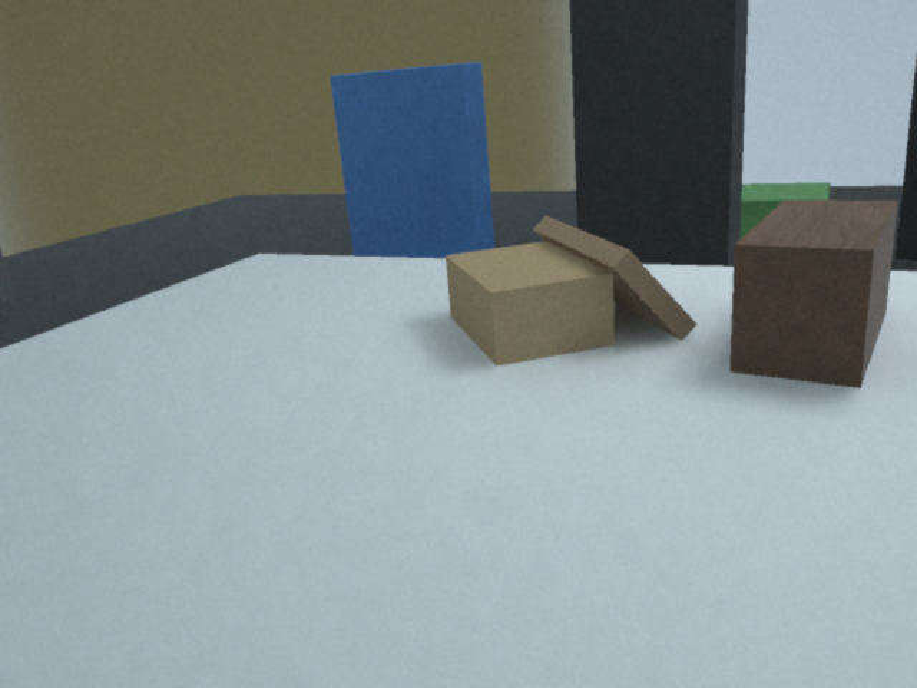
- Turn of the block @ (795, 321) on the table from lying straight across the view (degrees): 58°
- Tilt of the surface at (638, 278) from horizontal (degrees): 89°
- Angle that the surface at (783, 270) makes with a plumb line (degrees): 0°
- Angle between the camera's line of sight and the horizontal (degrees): 19°
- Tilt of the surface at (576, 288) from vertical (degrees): 0°
